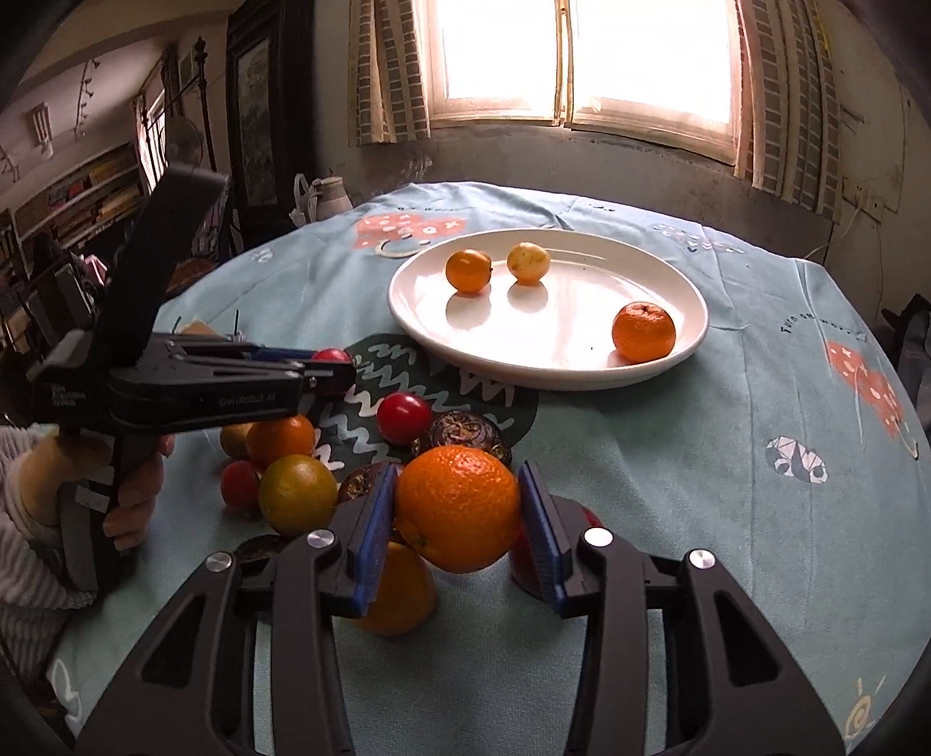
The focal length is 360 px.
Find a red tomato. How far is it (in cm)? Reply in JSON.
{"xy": [405, 416], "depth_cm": 18.1}
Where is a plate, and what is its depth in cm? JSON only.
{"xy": [544, 337], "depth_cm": 25.1}
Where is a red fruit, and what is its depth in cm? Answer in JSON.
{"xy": [240, 478], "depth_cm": 14.8}
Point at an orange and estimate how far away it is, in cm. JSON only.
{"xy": [457, 499], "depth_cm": 9.9}
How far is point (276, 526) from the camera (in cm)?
13.1
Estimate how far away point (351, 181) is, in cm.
135.4
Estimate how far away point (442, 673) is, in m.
0.099
